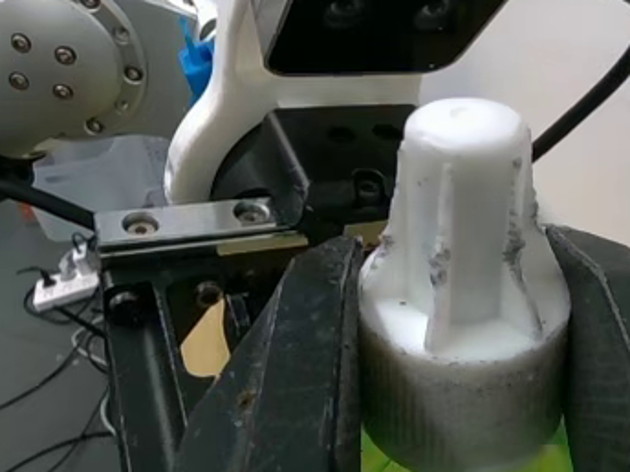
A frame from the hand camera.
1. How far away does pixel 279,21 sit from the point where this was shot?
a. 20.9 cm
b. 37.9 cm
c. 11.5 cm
c.
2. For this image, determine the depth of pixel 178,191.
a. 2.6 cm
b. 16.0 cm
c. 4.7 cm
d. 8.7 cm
b.
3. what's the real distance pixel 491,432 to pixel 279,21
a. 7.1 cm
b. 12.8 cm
a.
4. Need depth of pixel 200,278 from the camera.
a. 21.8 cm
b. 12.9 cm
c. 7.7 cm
b.
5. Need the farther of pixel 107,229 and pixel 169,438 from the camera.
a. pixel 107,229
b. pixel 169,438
a.
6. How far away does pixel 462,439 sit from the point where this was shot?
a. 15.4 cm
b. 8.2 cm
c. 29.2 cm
b.
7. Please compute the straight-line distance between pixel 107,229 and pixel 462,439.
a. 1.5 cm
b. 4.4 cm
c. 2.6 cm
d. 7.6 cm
d.
